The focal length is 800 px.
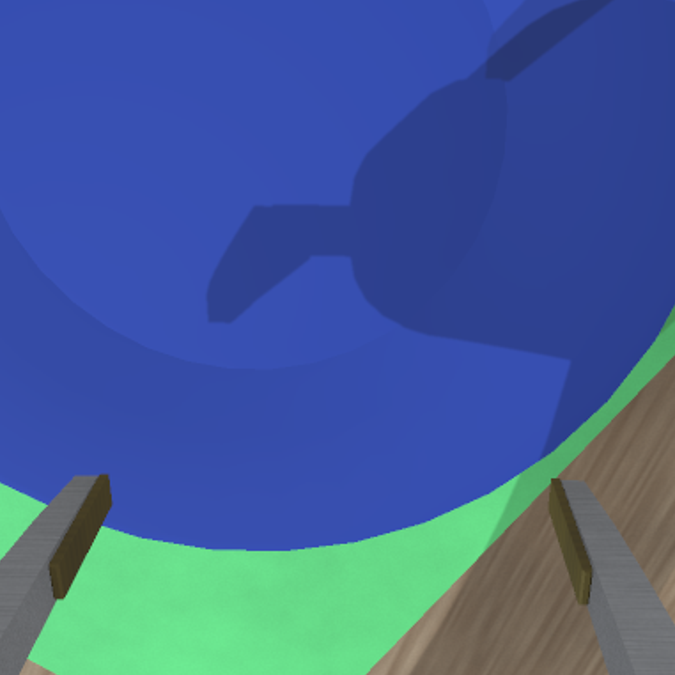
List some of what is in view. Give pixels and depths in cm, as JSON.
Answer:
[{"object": "plate", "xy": [287, 133], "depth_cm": 21.9}]

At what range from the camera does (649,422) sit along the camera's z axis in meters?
0.256

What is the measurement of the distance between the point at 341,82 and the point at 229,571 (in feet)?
0.563

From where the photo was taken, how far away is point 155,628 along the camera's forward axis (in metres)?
0.299

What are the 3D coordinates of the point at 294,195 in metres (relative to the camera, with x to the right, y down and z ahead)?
(-0.012, -0.040, 0.226)

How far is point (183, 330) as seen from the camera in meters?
0.246

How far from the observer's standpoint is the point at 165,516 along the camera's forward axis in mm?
255

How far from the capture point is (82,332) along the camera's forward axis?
0.807 ft

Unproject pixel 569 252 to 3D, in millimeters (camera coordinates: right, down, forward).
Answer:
(65, -24, 220)

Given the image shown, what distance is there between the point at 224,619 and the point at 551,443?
13.8cm

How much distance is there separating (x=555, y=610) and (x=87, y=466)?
16.8 centimetres

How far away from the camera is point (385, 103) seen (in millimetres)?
214

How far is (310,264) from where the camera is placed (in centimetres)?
23.4

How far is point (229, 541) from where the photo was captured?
0.838ft
